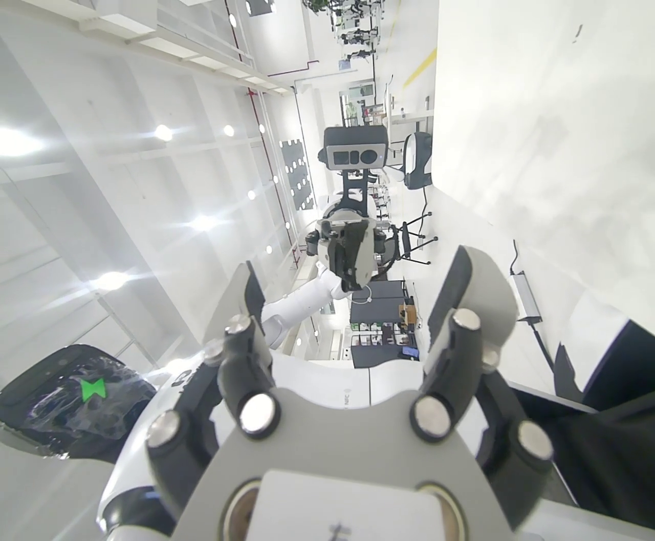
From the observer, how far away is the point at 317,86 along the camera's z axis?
6918 mm

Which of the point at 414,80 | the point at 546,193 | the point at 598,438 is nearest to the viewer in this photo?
the point at 546,193

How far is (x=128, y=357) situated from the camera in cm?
460.1

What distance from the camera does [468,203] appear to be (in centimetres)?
43.2

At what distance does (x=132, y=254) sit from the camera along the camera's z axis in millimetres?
5049

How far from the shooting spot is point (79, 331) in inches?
160.10

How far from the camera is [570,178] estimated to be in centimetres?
21.4

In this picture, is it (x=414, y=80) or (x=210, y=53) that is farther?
(x=210, y=53)

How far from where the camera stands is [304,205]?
815.5 centimetres

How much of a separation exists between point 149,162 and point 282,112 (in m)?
4.109

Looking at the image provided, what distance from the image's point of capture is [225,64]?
603.7 cm

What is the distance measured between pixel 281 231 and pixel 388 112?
257.97 inches

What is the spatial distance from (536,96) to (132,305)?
6923 mm

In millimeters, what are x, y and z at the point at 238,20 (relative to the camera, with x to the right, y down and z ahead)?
(-3077, -6606, 6484)

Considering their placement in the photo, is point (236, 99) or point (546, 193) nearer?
point (546, 193)

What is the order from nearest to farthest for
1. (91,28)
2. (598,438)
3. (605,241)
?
(605,241) → (598,438) → (91,28)

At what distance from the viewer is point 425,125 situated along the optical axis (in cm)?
309.2

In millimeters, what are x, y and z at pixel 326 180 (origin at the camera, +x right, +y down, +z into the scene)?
(-708, -2479, 7757)

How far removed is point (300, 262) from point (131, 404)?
8012 mm

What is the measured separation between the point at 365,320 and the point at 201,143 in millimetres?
6519

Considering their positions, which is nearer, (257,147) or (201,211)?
(201,211)

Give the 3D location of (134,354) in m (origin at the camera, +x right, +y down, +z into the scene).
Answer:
(-4.352, 2.083, 4.685)

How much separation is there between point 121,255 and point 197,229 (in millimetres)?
1631
